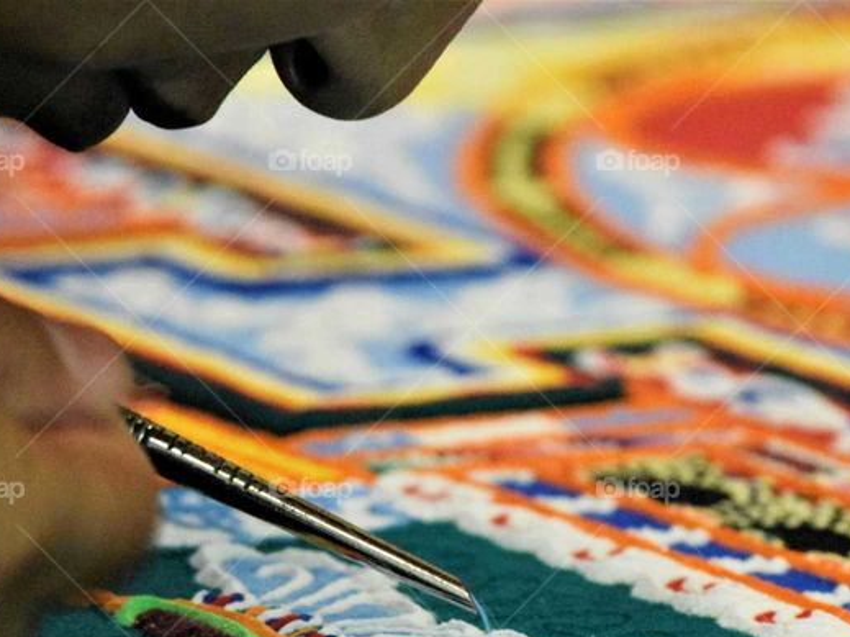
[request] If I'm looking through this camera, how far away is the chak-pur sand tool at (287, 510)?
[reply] 47.6 centimetres.
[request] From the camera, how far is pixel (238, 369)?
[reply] 60.5 centimetres.
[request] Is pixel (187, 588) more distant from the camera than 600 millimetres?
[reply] No.
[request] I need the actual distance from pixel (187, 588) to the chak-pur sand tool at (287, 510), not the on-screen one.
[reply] 3.0 centimetres.
